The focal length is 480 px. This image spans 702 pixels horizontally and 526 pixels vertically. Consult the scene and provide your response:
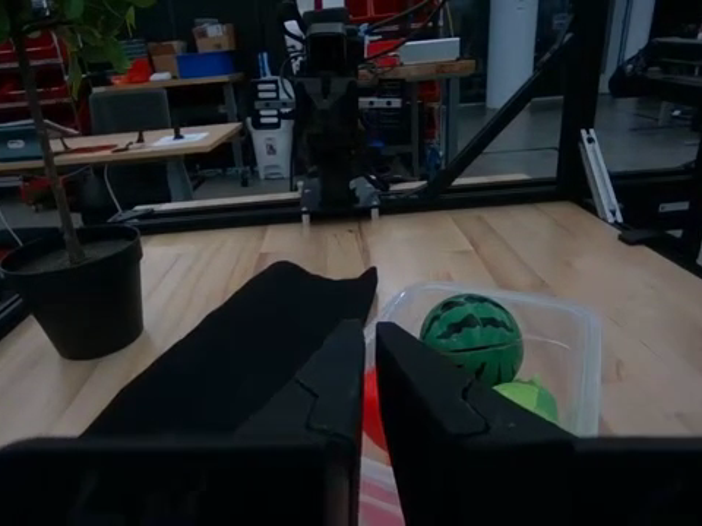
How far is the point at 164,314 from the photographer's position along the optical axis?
0.50 m

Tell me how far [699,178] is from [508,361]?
2.317 ft

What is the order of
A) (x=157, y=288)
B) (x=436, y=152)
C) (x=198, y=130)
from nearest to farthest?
(x=157, y=288) → (x=198, y=130) → (x=436, y=152)

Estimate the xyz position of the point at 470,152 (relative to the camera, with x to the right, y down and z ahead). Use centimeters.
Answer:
(18.4, -17.1, 74.6)

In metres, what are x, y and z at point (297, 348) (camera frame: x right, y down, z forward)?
(-0.044, 0.070, 0.388)

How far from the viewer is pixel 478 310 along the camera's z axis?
28.1 cm

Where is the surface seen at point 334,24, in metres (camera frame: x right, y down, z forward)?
(-0.020, -0.278, 0.550)

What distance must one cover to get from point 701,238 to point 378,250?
22.64 inches

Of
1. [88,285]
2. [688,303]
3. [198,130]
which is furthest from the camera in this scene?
[198,130]

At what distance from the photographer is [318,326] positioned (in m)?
0.43

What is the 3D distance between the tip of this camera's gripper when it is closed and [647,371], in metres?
0.34

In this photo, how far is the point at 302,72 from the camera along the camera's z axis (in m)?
0.56

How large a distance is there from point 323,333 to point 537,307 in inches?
7.24

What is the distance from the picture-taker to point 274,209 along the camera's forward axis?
77.2cm

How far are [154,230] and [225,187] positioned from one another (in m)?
3.42

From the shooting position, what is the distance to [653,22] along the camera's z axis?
4.80m

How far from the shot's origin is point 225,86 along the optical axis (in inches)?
173.25

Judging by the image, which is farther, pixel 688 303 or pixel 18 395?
pixel 688 303

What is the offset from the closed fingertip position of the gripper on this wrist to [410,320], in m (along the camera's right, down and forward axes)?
(0.034, 0.018, 0.208)

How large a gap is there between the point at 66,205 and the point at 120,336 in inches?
5.22

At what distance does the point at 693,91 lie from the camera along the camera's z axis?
73.5 centimetres

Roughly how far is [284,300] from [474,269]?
22.7 centimetres

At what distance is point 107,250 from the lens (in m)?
0.46

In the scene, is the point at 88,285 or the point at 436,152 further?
the point at 436,152

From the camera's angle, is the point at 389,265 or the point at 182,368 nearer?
the point at 182,368

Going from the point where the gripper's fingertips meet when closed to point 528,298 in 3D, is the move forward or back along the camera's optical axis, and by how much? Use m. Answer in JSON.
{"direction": "forward", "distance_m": 0.196}

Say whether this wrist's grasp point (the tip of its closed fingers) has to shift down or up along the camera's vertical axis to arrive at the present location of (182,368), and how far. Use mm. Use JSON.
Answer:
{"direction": "down", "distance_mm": 68}
